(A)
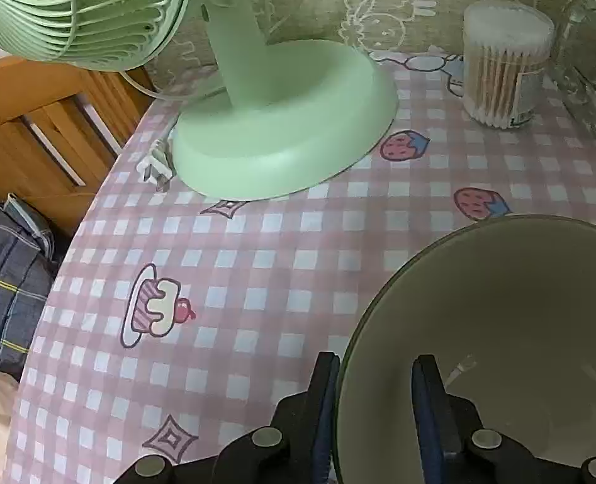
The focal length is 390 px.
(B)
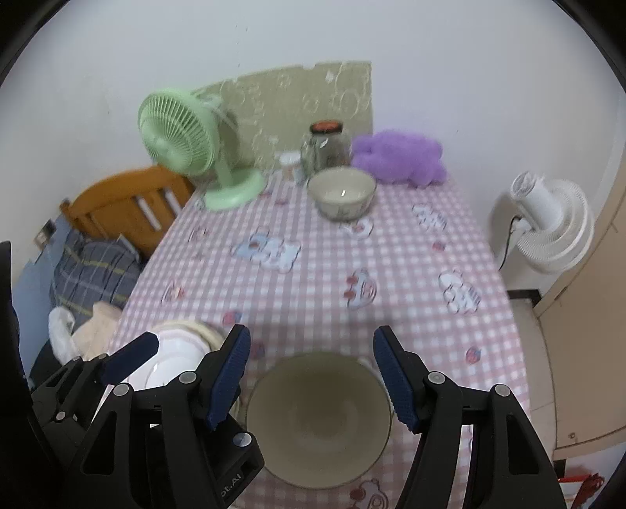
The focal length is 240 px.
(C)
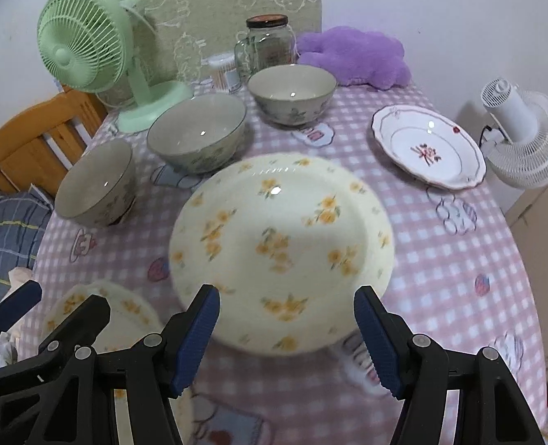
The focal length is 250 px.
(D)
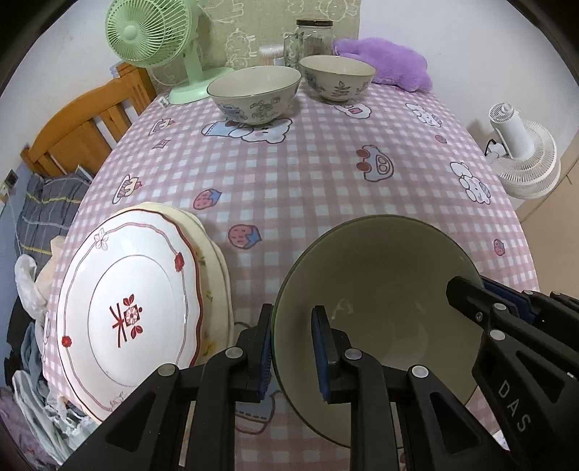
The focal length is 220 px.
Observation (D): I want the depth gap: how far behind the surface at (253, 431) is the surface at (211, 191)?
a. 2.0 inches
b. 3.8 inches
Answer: b
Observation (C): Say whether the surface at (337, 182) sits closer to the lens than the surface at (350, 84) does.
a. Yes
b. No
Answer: a
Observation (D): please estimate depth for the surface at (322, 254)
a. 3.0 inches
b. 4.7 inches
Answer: b
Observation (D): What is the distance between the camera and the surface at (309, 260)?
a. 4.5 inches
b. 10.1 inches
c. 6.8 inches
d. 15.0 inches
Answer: a
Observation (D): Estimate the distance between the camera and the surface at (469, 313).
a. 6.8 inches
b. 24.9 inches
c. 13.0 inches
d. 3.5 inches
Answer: d
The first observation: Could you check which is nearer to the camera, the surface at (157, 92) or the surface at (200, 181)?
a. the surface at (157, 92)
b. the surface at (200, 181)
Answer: b
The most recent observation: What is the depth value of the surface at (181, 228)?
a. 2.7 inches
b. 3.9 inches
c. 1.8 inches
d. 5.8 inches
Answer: d
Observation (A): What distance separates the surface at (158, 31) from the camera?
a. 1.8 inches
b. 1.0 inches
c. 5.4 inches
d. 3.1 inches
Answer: c
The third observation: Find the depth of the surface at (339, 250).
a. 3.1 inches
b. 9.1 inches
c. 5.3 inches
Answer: b
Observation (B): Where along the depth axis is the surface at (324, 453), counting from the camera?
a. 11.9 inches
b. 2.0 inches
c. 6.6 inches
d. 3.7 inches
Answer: c
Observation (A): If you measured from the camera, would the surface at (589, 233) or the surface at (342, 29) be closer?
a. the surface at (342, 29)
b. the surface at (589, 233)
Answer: b
